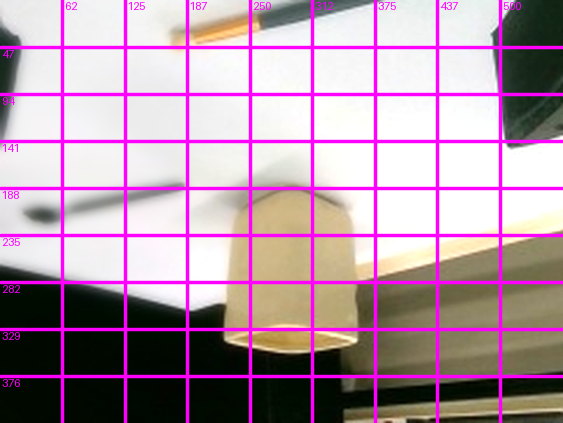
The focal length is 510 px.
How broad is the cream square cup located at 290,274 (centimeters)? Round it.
10

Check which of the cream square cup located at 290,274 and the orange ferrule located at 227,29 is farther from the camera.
cream square cup

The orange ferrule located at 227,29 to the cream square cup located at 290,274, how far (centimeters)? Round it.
18

